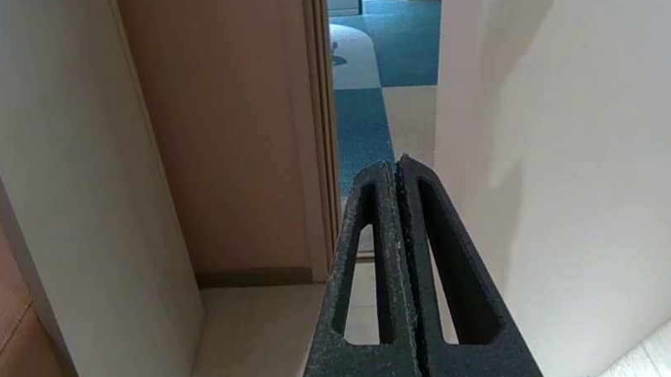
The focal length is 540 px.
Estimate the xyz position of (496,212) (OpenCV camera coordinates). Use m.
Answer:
(0.158, 0.024, 0.530)

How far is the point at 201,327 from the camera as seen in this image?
109.8 cm

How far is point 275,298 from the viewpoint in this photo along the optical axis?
1.156 metres

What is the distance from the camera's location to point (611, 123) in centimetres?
56.7

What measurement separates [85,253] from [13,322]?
11.6 centimetres

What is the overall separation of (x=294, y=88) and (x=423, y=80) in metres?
1.265

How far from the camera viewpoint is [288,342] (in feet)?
3.462

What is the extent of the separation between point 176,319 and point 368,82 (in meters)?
1.390

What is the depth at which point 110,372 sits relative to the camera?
0.704m

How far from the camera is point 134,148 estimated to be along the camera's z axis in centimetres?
85.0

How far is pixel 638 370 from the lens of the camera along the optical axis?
0.930 m

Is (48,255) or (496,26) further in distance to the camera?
(48,255)

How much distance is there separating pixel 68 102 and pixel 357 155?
3.773 ft

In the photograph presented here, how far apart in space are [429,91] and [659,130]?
1.429 m

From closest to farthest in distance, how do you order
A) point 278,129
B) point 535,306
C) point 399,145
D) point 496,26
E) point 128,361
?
point 496,26, point 535,306, point 128,361, point 278,129, point 399,145

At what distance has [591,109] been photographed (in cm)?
53.6

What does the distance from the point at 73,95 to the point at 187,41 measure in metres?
0.269

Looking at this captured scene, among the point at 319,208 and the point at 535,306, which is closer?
the point at 535,306

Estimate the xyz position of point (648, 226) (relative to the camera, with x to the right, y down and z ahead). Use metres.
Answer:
(0.437, 0.054, 0.746)

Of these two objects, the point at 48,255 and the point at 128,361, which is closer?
the point at 48,255

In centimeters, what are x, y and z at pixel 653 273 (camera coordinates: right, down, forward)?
(50.8, 13.6, 84.7)

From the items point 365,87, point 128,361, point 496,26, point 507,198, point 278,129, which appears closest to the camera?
point 496,26

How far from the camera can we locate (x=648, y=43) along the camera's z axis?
21.15 inches
